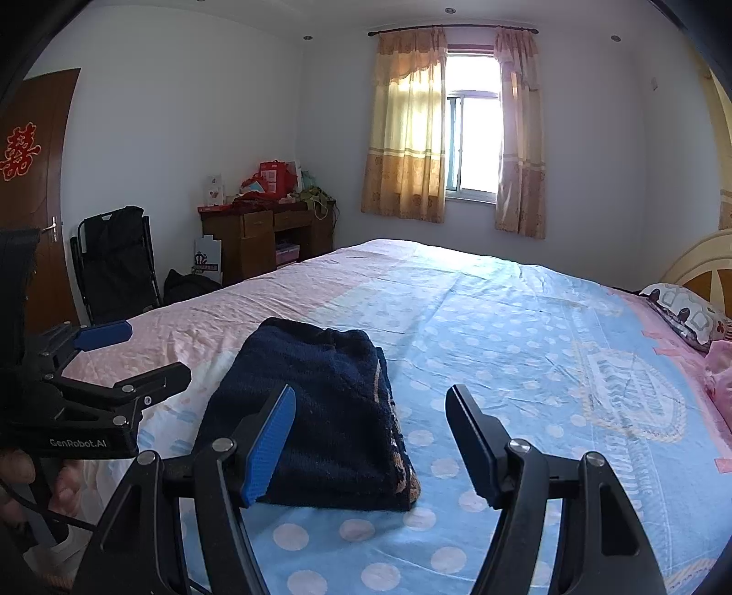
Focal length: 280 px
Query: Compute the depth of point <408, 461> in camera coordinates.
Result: 0.238 m
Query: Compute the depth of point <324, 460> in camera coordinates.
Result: 0.231 m
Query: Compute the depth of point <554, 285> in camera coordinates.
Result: 0.917 m
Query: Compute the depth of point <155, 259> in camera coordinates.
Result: 1.626 m
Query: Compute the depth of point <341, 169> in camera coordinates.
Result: 2.461 m
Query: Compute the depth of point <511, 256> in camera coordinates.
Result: 2.019 m
